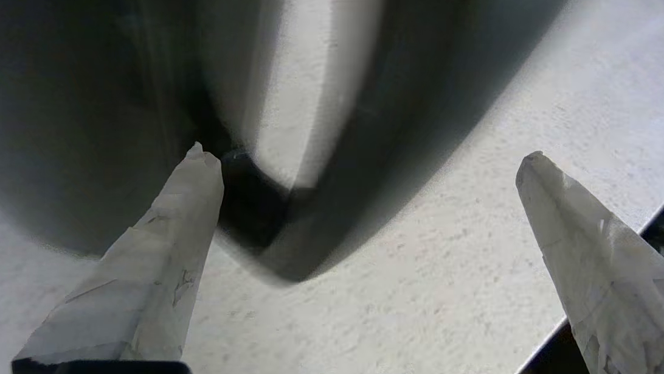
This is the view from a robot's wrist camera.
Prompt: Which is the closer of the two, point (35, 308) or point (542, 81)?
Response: It's point (35, 308).

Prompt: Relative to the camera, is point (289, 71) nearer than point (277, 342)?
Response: no

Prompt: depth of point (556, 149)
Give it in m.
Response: I'd estimate 0.327 meters.

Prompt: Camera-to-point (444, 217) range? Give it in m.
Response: Maybe 0.263 meters.

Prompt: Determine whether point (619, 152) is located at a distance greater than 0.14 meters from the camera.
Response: yes

